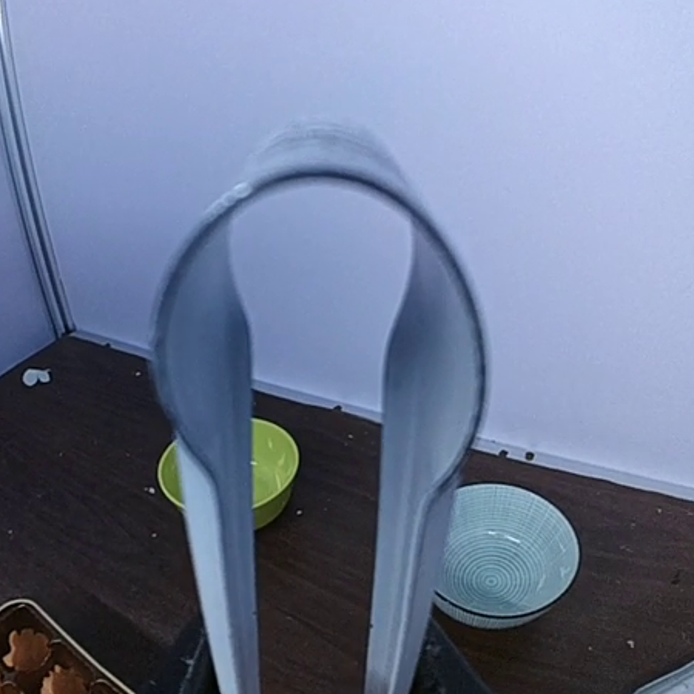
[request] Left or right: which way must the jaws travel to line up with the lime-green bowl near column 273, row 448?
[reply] Looks like left.
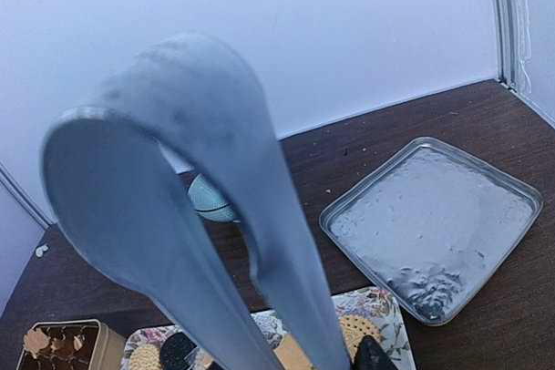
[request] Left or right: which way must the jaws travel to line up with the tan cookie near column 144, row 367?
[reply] Looks like left.
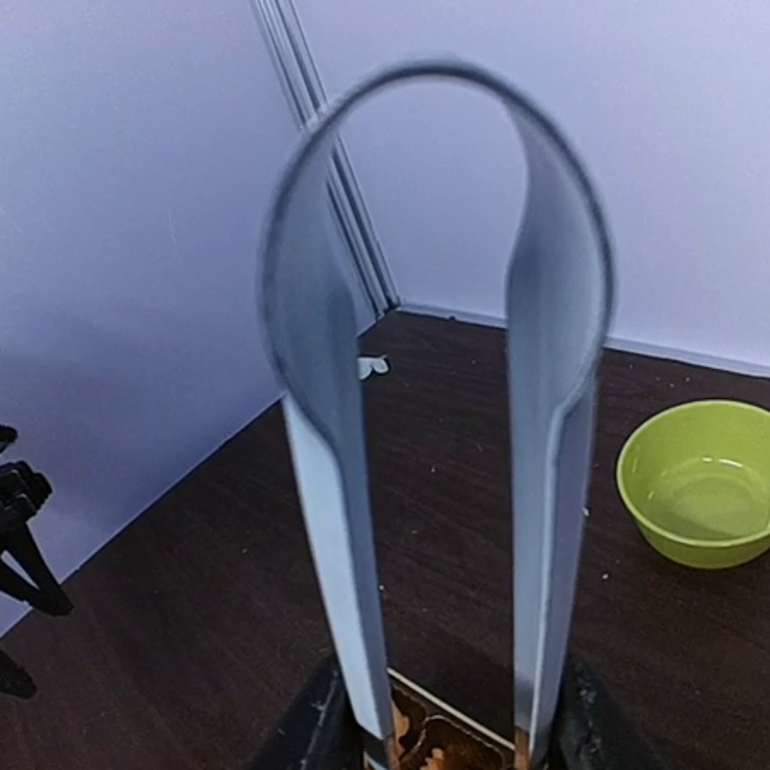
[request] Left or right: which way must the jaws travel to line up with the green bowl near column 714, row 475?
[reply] Looks like right.
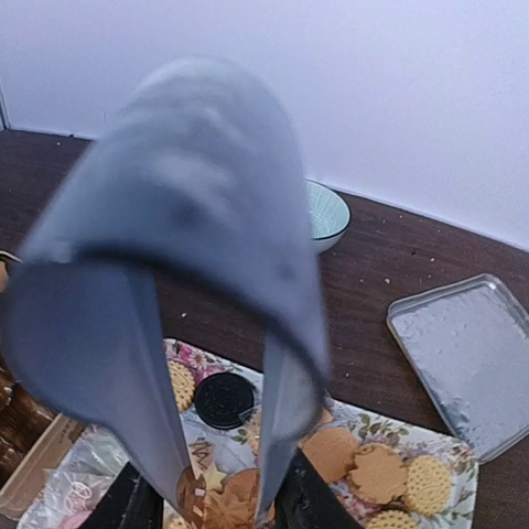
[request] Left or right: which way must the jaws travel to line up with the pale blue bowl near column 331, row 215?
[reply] Looks like right.
